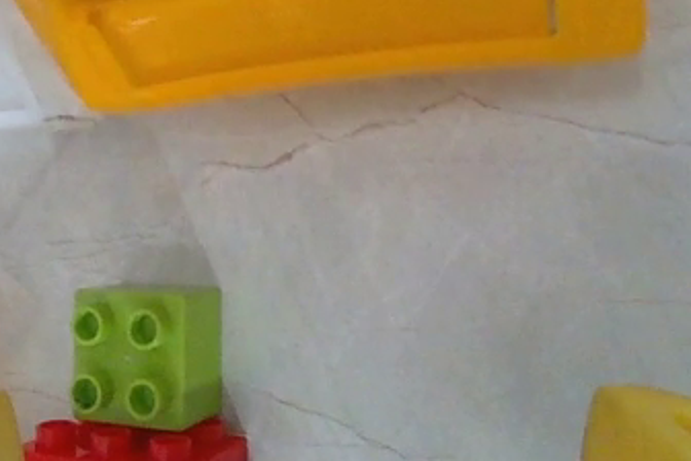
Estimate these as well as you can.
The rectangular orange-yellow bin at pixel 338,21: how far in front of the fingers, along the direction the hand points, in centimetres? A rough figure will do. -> Still 8 centimetres.
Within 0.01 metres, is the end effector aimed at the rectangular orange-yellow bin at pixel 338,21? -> nope
